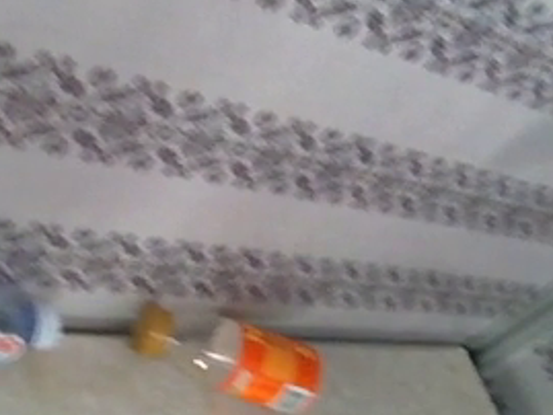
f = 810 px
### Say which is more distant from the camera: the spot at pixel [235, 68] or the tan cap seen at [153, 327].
The tan cap seen at [153, 327]

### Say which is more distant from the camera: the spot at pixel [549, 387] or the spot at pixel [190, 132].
The spot at pixel [549, 387]

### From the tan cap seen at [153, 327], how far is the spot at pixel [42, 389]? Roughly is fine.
About 10 cm

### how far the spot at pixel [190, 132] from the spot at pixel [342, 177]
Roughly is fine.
About 15 cm

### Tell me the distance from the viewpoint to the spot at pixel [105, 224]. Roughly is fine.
About 54 cm

